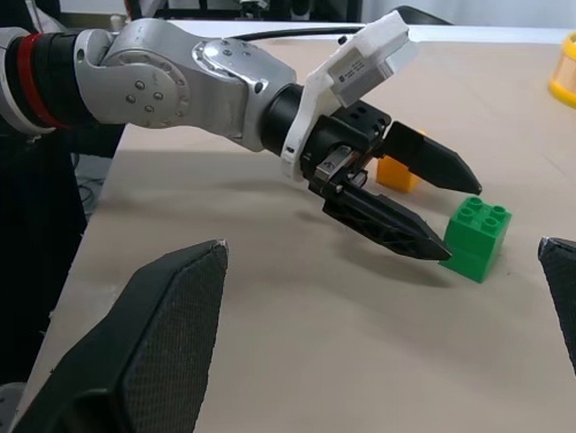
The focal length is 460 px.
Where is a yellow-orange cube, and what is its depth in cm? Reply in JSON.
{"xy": [397, 174], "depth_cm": 36.1}
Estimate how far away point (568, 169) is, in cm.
42.3
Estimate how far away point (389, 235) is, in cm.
26.9
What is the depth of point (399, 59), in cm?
24.2
